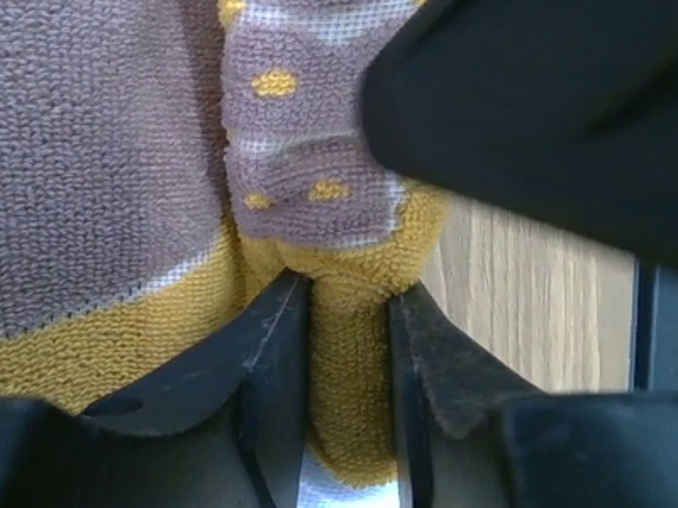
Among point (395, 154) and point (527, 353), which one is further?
point (527, 353)

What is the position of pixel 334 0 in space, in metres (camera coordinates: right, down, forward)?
(-0.001, -0.040, 0.103)

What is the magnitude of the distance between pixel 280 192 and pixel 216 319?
4.1 centimetres

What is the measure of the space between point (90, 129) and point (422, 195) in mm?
61

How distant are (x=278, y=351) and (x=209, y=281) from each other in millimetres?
51

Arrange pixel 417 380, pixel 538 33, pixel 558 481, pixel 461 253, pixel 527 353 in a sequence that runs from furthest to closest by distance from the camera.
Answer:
1. pixel 527 353
2. pixel 461 253
3. pixel 417 380
4. pixel 538 33
5. pixel 558 481

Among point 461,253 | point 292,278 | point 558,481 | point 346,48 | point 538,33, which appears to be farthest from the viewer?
point 461,253

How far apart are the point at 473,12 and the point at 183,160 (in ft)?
0.261

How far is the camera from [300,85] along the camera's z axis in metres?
0.110

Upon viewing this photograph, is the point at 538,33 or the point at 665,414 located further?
the point at 538,33

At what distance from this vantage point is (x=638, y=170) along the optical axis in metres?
0.058

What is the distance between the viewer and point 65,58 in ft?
0.377

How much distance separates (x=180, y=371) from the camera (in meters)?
0.090

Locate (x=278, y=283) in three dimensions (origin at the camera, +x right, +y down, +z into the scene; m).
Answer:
(-0.011, 0.006, 0.130)

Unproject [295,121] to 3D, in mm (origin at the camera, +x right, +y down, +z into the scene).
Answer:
(-7, -23, 113)

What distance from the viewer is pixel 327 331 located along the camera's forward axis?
0.130 m

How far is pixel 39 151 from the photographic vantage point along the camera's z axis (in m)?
0.116

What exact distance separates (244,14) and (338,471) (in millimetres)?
90

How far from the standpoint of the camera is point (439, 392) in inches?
3.11

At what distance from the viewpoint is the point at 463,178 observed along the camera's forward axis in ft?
0.238

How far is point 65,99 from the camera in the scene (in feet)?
0.382

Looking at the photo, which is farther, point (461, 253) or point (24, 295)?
point (461, 253)
